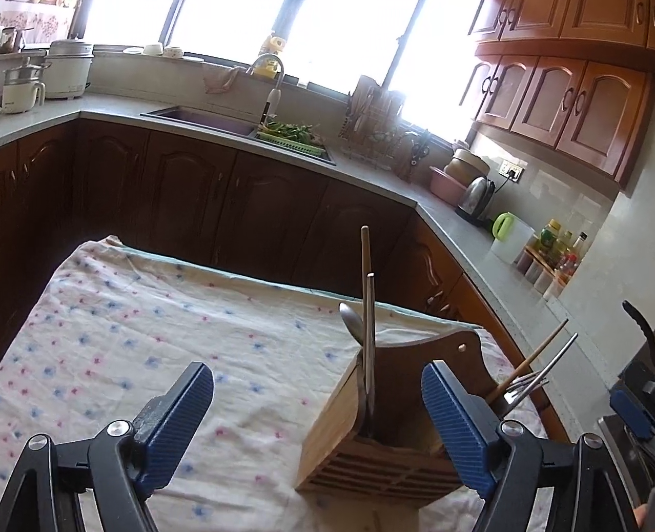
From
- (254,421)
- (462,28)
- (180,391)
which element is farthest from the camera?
(462,28)

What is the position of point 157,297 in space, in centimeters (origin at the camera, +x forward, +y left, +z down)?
(36.8, 22.0, 3.9)

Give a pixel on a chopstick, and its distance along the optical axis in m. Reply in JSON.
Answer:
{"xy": [527, 362], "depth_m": 0.233}

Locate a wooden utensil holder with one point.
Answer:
(381, 435)

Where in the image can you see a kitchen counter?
[23, 128]

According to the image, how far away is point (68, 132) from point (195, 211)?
648 mm

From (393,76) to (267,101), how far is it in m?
0.783

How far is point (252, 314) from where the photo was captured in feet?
1.363

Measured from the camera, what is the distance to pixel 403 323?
20.74 inches

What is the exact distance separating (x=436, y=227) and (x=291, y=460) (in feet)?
3.064

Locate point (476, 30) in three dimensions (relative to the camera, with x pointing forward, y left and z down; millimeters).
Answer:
(1216, -820, -1281)

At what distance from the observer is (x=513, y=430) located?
68 millimetres

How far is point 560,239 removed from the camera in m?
1.016

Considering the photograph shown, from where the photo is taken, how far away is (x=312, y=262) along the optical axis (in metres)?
1.335

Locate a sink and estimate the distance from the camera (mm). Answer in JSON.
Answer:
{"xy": [206, 115], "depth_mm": 1338}

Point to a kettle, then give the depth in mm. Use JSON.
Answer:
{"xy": [475, 198], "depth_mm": 1303}

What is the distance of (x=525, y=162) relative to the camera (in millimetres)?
1330

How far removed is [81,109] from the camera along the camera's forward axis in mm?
857

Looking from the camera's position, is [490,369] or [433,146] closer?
[490,369]

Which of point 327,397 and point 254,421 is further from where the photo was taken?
point 327,397

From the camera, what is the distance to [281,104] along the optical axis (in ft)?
4.688

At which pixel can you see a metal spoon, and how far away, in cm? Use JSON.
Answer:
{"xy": [354, 326], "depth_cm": 21.4}

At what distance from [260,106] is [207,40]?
60.1 centimetres
